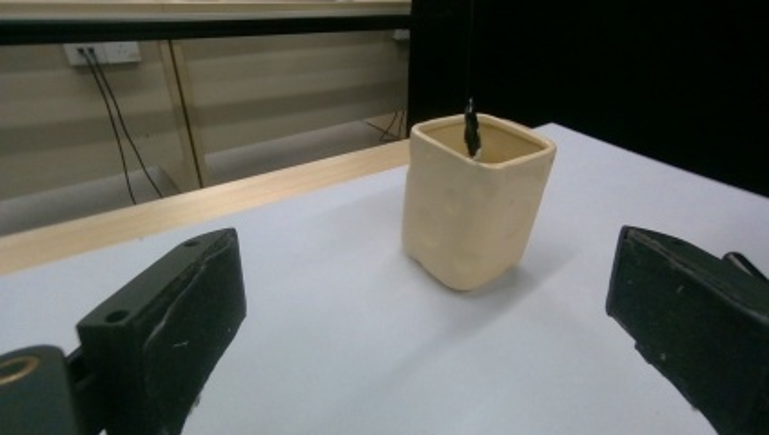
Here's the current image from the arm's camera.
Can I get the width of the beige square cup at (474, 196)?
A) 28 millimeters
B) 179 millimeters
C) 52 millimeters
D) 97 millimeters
D) 97 millimeters
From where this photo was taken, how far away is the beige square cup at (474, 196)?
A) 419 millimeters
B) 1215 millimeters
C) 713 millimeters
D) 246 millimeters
D) 246 millimeters
